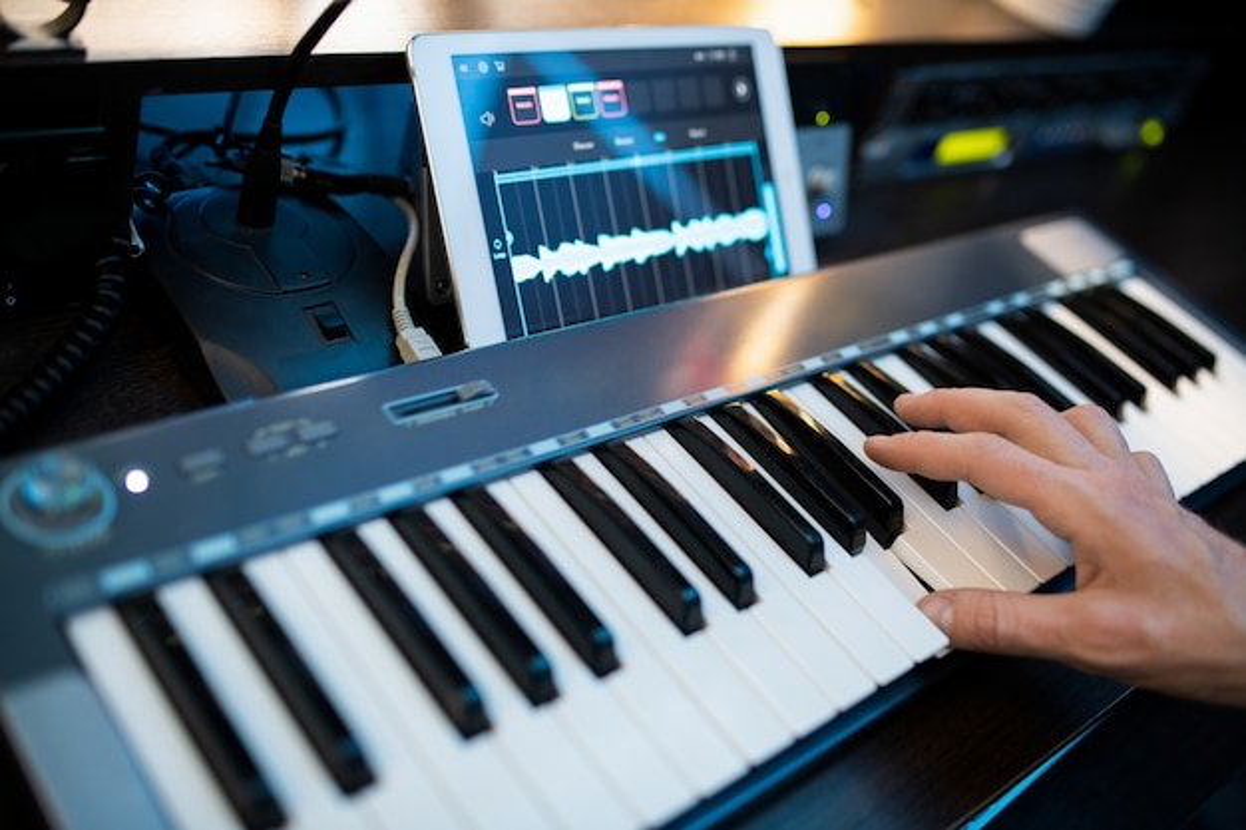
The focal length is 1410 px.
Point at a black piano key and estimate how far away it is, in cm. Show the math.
Pixel: (293, 679)
Endpoints: (219, 572), (363, 787)
Apparent size = √((363 - 219)² + (787 - 572)²) = 259 px
Physical size ≈ 8.0 cm
Depth = focal length · physical size / apparent size = 1410 · 8.0 / 259 = 43.6 cm
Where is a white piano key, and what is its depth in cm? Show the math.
Pixel: (631, 635)
Endpoints: (520, 476), (723, 783)
Apparent size = √((723 - 520)² + (783 - 476)²) = 368 px
Physical size ≈ 12.3 cm
Depth = focal length · physical size / apparent size = 1410 · 12.3 / 368 = 47.1 cm
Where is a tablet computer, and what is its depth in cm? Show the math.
Pixel: (608, 170)
Endpoints: (428, 174), (799, 162)
Apparent size = √((799 - 428)² + (174 - 162)²) = 371 px
Physical size ≈ 15.8 cm
Depth = focal length · physical size / apparent size = 1410 · 15.8 / 371 = 60.0 cm
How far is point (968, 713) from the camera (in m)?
0.521
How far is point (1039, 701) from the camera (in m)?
0.532
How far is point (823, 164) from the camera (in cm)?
75.6
